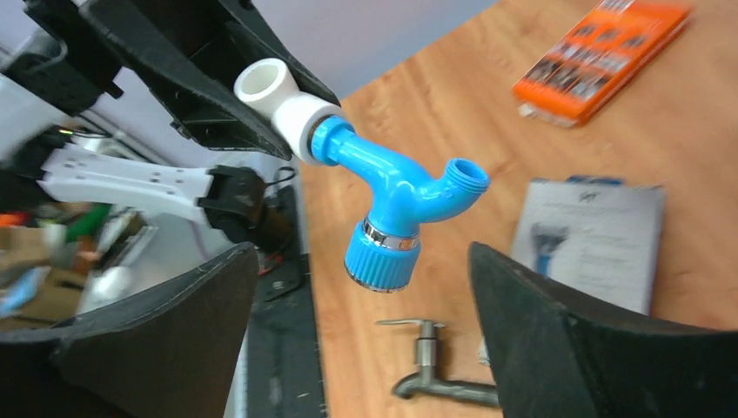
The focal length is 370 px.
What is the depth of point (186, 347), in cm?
9.0
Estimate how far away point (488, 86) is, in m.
0.54
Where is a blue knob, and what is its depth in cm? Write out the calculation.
Pixel: (383, 254)
Edges: (348, 247), (413, 269)
Size in pixels = √((413 - 348)² + (269 - 247)²) = 69 px
Actual size ≈ 3.4 cm
Depth = focal length · actual size / size in pixels = 370 · 3.4 / 69 = 18.2 cm
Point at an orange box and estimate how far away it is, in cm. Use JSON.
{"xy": [626, 30], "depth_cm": 43.9}
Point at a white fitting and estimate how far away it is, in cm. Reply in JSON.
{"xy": [265, 86], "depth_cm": 21.6}
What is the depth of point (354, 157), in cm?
19.5
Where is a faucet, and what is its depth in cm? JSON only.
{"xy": [416, 199], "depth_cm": 17.1}
